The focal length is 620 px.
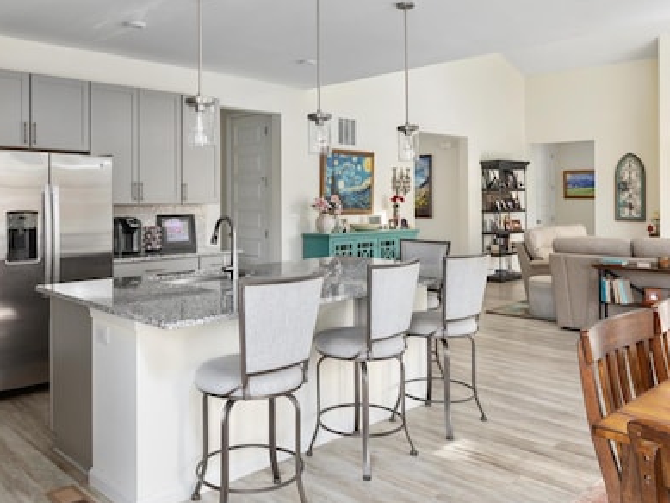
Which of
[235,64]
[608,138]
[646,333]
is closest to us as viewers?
[646,333]

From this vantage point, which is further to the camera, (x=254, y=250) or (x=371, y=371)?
(x=254, y=250)

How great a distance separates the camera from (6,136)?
170 inches

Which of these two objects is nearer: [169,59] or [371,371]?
[371,371]

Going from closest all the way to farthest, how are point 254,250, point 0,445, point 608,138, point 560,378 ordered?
point 0,445
point 560,378
point 254,250
point 608,138

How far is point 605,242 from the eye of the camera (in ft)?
19.8

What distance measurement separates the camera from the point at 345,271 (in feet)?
12.7

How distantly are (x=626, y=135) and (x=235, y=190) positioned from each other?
6359 millimetres

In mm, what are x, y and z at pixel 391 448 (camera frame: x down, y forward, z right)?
(1036, 3370, 294)

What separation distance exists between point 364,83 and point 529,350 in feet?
13.2

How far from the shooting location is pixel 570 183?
1169 cm

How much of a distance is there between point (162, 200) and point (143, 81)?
1107mm

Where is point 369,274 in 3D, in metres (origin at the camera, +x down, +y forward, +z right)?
(0.10, 2.91, 0.16)

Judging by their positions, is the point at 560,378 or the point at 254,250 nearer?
the point at 560,378

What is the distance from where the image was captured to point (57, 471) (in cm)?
301

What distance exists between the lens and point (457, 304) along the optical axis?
11.4 ft

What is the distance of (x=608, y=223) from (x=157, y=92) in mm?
7551

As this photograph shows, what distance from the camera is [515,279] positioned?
1008 cm

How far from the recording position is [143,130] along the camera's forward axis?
5.15m

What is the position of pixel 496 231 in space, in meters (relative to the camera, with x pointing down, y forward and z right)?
(-0.34, 10.25, 2.63)

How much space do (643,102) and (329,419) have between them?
8357 mm

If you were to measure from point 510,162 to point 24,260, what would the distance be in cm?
805

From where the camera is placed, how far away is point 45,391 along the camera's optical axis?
4.30 m
